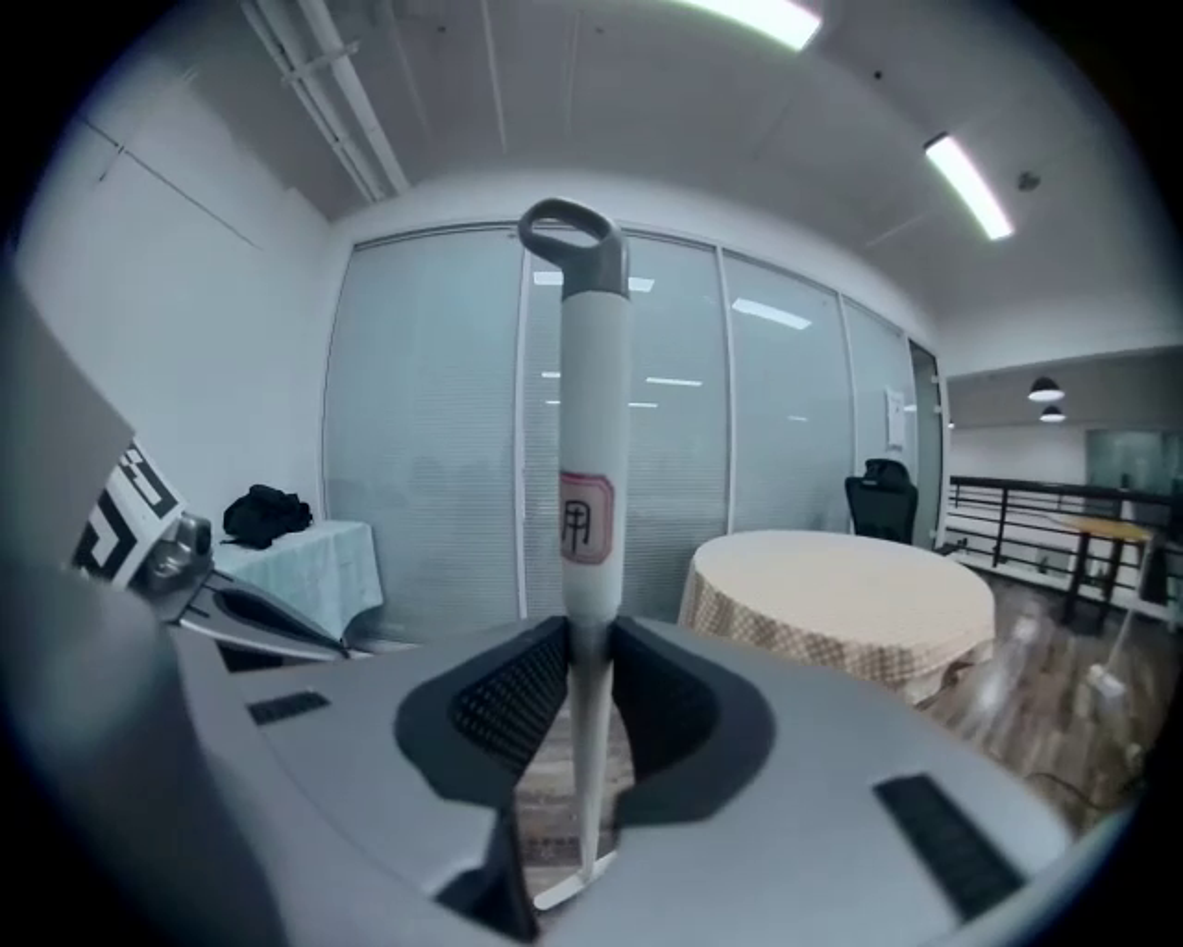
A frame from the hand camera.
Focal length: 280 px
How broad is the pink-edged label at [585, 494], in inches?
about 0.7 in

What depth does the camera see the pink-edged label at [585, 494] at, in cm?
about 8.8 cm

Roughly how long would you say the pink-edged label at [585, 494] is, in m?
about 0.030 m

